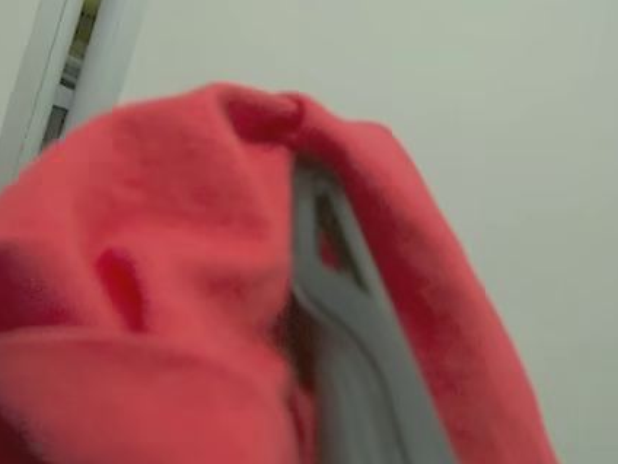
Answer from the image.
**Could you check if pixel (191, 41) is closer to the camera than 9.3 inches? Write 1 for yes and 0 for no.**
0

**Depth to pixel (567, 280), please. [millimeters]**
806

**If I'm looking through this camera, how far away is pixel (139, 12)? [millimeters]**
560

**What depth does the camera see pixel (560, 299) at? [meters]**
0.804

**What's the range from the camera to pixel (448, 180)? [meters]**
0.710

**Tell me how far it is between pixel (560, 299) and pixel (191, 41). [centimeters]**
49.5

